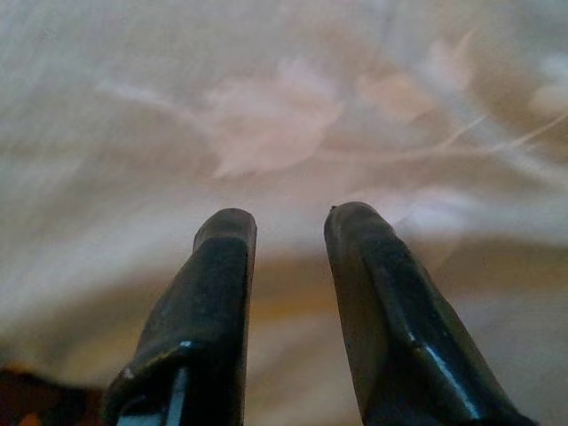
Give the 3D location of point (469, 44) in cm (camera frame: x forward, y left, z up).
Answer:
(15.6, -8.4, 7.3)

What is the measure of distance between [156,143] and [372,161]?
9.3cm

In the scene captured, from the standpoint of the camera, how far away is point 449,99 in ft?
0.509

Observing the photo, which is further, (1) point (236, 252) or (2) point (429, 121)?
(2) point (429, 121)

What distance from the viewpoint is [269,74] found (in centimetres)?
15.4

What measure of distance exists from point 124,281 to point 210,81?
0.307ft

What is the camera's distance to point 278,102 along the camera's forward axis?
6.06 inches

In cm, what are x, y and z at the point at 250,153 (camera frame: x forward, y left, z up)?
(15.3, 1.2, 2.4)

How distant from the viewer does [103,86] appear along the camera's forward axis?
151mm

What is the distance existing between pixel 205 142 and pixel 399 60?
0.301ft

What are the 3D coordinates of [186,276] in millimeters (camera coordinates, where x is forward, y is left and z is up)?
(64, 17, -12)

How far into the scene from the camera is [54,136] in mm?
151

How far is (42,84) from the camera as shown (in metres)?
0.151

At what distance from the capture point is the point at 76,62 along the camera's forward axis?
5.93 inches

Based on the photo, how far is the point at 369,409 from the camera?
0.068 meters

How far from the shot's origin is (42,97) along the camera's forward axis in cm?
15.1

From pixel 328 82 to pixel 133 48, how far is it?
0.084m

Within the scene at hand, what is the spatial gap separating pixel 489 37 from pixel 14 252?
8.91 inches

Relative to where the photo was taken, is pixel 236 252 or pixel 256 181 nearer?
pixel 236 252

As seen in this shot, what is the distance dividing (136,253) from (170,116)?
0.198ft

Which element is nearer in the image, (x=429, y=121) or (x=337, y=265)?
(x=337, y=265)
